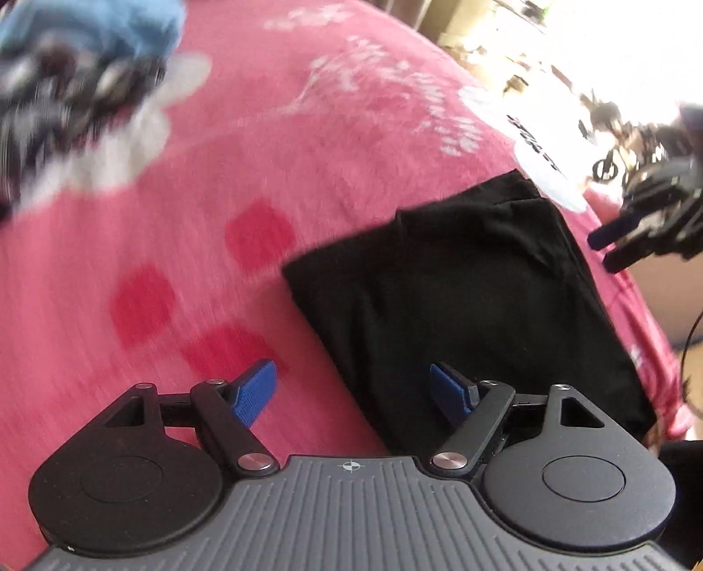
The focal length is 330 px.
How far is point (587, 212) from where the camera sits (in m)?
0.276

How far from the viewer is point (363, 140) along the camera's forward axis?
0.231m

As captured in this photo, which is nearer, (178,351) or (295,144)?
(178,351)

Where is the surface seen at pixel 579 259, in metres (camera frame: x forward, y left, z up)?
(0.228, -0.188, 0.024)

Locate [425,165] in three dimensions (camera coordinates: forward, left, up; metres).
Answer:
(0.235, -0.054, 0.094)

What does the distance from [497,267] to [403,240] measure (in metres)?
0.067

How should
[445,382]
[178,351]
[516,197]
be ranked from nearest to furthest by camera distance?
[445,382]
[178,351]
[516,197]

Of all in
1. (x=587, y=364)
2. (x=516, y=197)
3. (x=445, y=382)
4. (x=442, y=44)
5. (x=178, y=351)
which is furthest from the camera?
(x=442, y=44)

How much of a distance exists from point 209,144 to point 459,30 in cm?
180.5

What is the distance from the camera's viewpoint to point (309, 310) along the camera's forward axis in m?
0.166

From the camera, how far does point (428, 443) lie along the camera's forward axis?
15.4cm

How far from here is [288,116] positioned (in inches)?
8.95

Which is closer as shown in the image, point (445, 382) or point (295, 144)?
point (445, 382)

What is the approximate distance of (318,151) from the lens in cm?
21.8

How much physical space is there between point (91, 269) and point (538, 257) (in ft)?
0.973

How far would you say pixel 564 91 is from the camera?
1541mm

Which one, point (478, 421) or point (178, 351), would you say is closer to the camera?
point (478, 421)

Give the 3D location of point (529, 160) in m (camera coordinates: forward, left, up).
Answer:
(0.277, -0.175, 0.128)

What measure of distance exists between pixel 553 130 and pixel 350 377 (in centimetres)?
183.8

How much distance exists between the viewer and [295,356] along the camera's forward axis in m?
0.164

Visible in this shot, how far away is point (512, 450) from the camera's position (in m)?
0.060

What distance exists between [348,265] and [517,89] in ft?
6.198

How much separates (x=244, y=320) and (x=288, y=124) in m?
0.154
